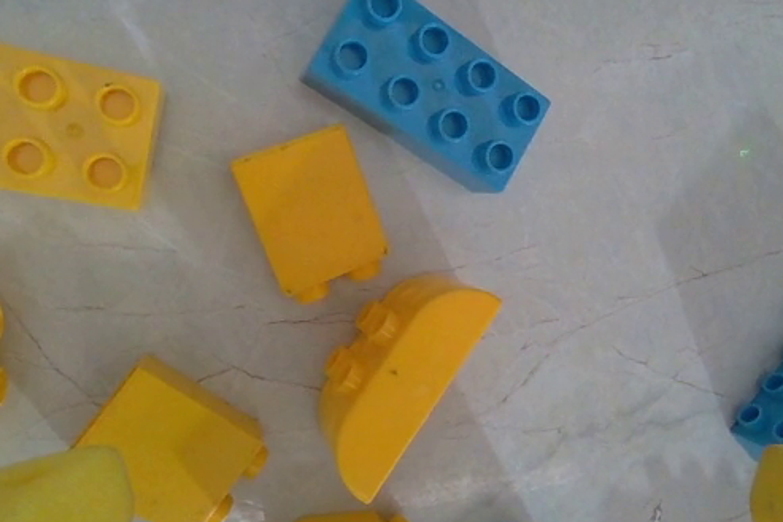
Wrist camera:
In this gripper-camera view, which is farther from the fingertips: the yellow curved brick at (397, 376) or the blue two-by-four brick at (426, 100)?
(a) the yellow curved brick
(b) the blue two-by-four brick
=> (b) the blue two-by-four brick
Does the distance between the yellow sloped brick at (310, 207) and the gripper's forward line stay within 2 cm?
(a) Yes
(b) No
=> (b) No
